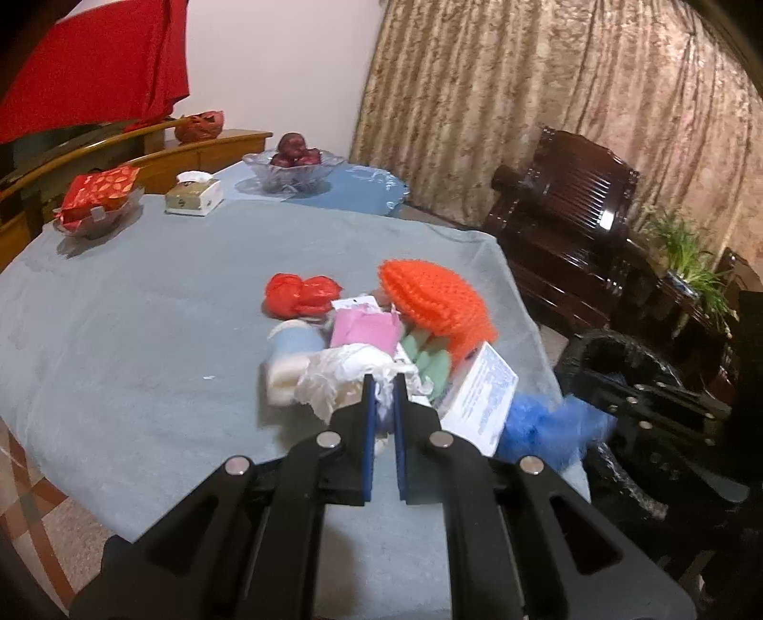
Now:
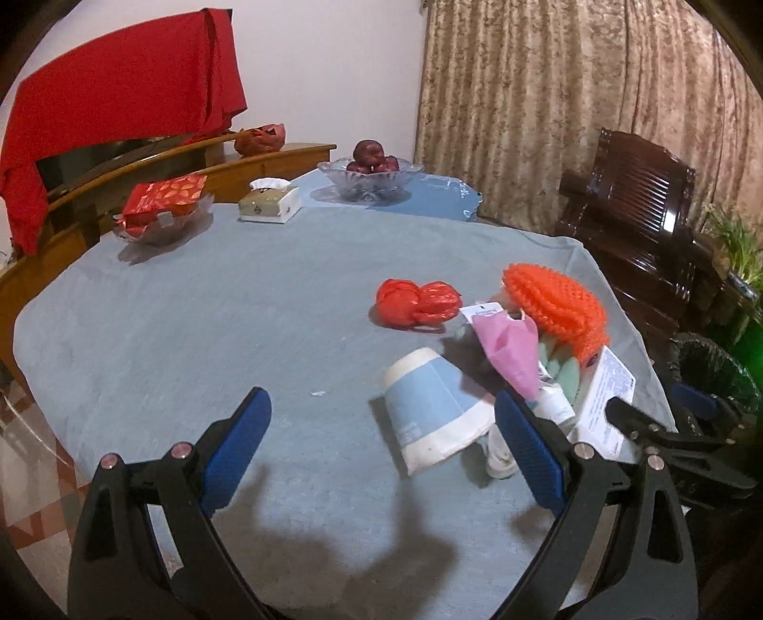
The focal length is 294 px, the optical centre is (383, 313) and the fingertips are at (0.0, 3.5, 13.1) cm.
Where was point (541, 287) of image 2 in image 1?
[410, 282]
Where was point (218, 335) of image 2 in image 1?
[138, 325]
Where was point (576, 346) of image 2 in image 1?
[449, 339]
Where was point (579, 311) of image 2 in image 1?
[444, 304]
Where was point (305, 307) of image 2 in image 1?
[210, 298]
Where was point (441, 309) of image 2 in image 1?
[320, 302]
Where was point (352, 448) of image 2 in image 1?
[235, 426]
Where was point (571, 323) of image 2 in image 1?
[436, 316]
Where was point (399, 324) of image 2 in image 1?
[284, 315]
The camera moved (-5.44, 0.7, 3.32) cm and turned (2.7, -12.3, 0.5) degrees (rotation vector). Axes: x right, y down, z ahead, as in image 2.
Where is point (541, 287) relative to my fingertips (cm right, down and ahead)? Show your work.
Match in image 1: (410, 282)
Lens distortion: too large to triangulate
Estimated depth: about 24.4 cm
Right of the camera: about 14.6 cm
Down from the camera: about -2.4 cm
From the fingertips = (right, down, depth) - fingertips = (14.6, -2.4, 24.4) - (0.0, 3.5, 13.1) = (14.6, -5.9, 11.3) cm
Between the fingers? no
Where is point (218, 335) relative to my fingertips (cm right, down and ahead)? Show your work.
Match in image 1: (138, 325)
Lens distortion: too large to triangulate
Estimated depth: about 28.8 cm
Right of the camera: about -18.3 cm
Down from the camera: about 2.5 cm
From the fingertips = (right, down, depth) - fingertips = (-18.3, 2.5, 28.8) - (0.0, 3.5, 13.1) = (-18.3, -1.0, 15.7) cm
Between the fingers? no
